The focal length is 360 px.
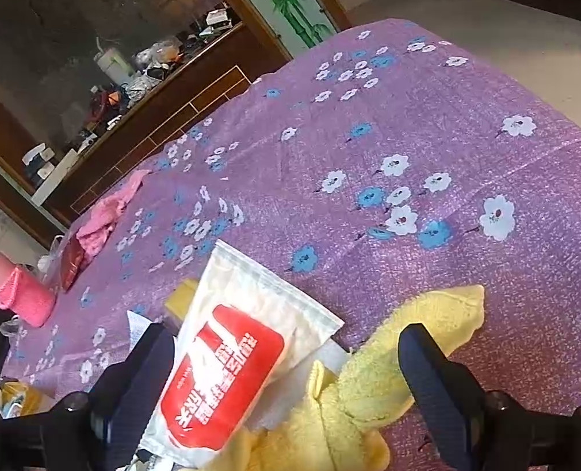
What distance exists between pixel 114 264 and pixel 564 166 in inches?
20.01

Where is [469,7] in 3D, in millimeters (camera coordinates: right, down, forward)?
(1390, -1756, 2057)

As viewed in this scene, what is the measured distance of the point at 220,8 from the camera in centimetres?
100.6

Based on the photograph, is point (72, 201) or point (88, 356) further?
point (72, 201)

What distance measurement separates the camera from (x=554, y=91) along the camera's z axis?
1.143 meters

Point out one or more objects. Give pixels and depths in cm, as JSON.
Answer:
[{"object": "yellow towel", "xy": [346, 420], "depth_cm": 11.3}, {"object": "red label", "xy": [231, 363], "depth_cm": 15.2}]

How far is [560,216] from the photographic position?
5.53 inches

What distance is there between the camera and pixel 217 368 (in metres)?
0.151

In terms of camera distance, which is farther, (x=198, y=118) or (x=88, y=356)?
(x=198, y=118)

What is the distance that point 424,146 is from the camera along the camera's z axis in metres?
0.243

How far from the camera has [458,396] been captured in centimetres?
7.4

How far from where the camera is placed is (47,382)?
359 millimetres

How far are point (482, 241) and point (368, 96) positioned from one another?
0.764ft

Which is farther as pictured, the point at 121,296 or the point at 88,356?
the point at 121,296

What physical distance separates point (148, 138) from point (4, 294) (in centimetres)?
84.2

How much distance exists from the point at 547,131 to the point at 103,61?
1468 millimetres

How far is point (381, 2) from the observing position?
10.474 ft

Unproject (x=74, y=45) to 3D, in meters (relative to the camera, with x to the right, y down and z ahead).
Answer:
(-0.867, -0.764, 1.076)
